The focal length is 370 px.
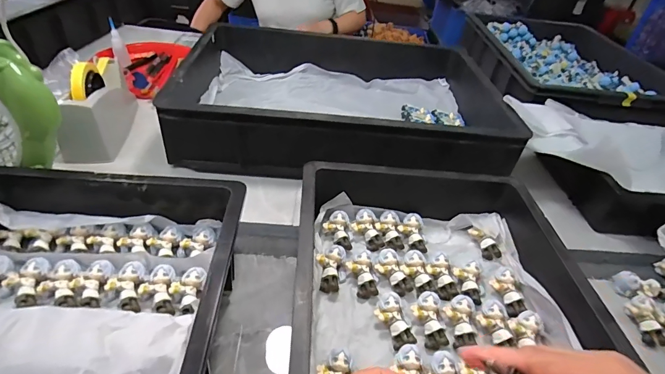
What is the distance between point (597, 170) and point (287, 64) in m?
0.692

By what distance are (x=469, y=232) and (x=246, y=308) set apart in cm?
34.2

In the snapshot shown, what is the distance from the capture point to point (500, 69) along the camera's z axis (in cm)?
95.8

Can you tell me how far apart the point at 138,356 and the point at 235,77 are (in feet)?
2.270

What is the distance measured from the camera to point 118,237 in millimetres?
466

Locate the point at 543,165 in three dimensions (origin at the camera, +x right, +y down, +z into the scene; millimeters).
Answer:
(440, -46, 777)

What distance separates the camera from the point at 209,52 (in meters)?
0.762

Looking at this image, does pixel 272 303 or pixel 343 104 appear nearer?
pixel 272 303

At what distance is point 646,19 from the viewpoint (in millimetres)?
2126

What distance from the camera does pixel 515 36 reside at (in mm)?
1173

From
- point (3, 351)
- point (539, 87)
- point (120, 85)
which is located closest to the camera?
point (3, 351)

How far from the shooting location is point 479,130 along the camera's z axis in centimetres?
61.5

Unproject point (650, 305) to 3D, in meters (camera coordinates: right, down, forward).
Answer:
(0.413, 0.154, 0.483)

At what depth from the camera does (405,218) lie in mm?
558

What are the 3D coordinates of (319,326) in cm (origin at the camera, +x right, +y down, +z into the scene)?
(-1.4, 15.9, 42.3)

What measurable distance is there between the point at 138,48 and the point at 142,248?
0.667 metres

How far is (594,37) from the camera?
111.2 centimetres

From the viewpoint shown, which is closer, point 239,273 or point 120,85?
point 239,273

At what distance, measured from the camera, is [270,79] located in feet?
2.914

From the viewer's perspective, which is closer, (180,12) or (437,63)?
(437,63)

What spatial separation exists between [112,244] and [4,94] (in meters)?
0.198

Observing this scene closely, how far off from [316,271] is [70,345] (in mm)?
257

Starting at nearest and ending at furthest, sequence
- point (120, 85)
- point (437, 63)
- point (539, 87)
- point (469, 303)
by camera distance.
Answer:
point (469, 303) < point (120, 85) < point (539, 87) < point (437, 63)
